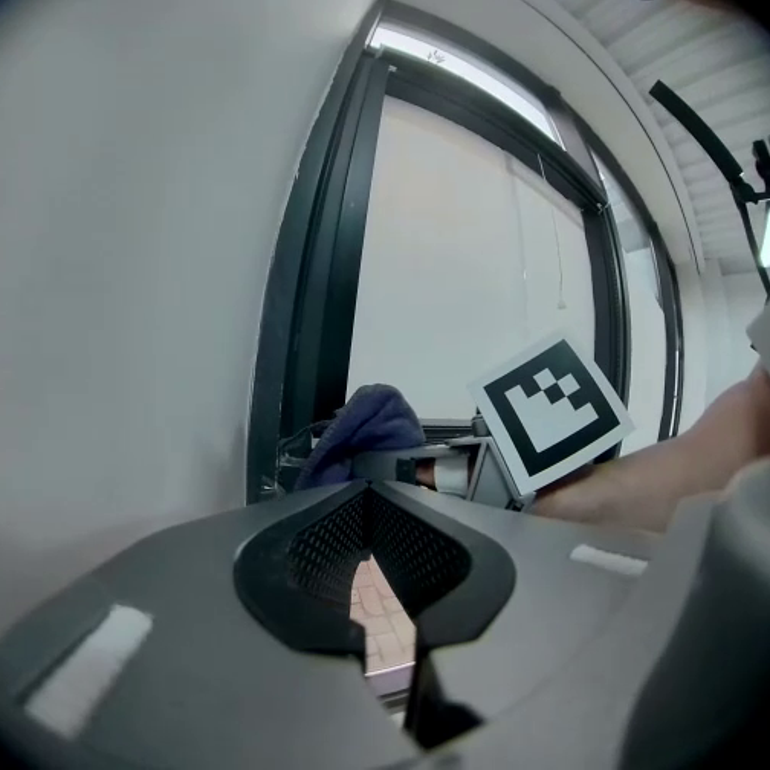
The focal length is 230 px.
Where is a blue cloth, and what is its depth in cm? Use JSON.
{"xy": [376, 420], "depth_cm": 17.3}
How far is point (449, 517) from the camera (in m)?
0.067
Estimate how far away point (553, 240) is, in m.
0.487
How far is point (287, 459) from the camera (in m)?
0.250
